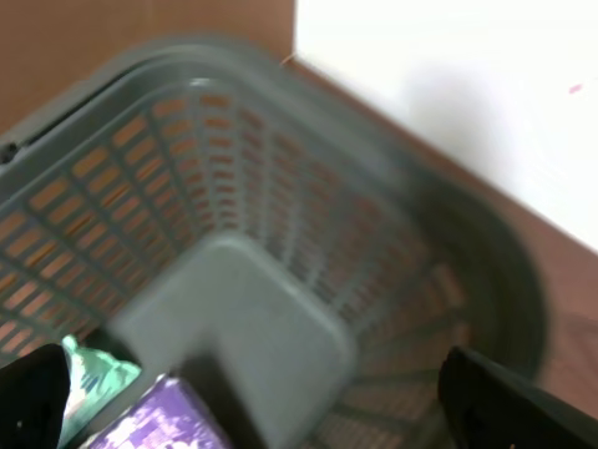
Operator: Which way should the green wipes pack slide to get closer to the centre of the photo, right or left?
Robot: right
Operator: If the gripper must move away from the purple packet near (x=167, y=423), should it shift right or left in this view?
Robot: right
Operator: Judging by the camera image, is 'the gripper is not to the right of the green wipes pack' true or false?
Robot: false
